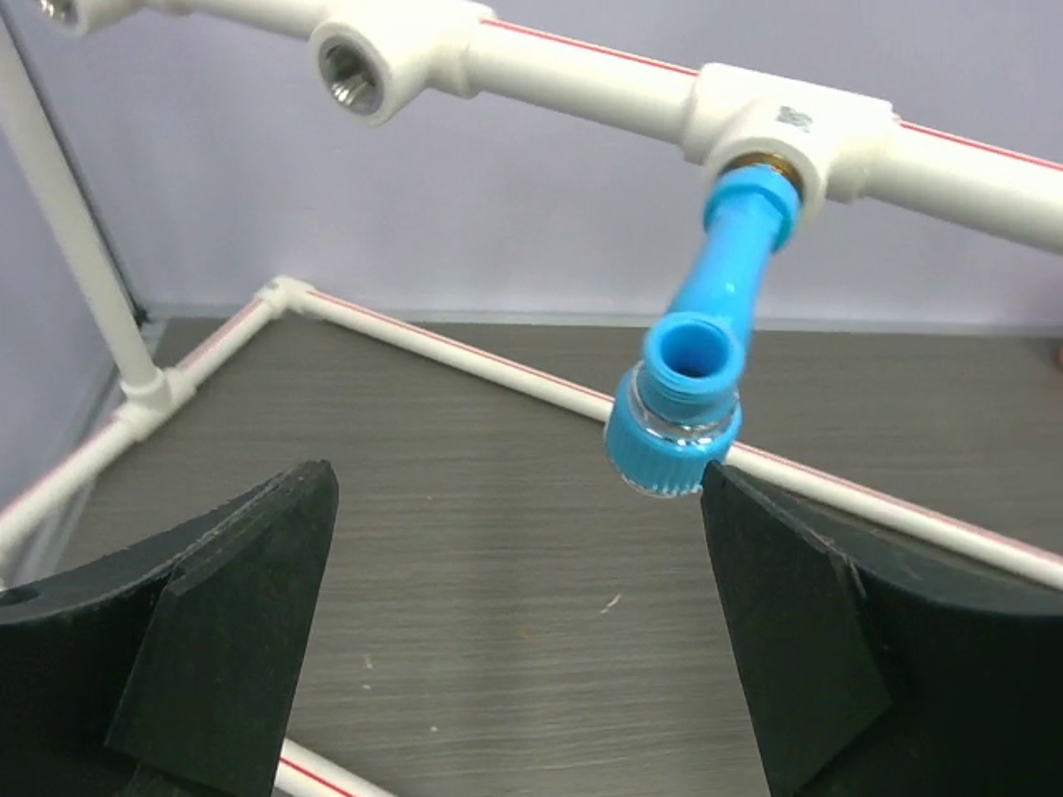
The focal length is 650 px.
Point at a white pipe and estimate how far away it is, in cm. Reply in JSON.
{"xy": [35, 140], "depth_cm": 39.7}
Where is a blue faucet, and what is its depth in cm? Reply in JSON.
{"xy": [676, 410], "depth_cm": 13.7}
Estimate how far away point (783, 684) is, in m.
0.105
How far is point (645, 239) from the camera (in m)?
0.695
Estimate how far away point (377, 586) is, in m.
0.498
